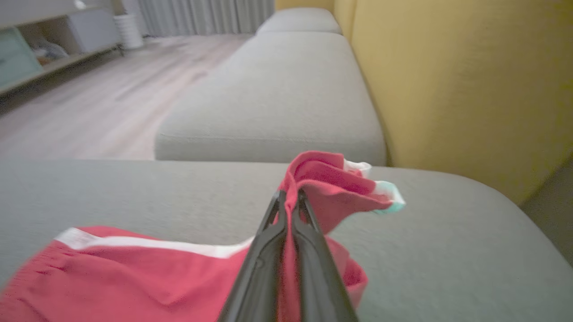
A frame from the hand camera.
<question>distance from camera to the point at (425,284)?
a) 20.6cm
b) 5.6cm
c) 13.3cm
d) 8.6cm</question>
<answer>a</answer>
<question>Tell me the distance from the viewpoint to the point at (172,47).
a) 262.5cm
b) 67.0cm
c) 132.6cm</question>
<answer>a</answer>
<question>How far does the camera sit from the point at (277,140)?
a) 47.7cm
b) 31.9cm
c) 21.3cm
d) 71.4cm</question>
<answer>a</answer>
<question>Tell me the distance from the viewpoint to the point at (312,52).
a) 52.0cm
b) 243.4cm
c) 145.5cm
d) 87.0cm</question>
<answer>d</answer>
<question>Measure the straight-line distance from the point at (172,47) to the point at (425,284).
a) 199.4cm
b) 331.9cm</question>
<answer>b</answer>
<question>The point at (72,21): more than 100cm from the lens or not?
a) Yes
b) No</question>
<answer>a</answer>
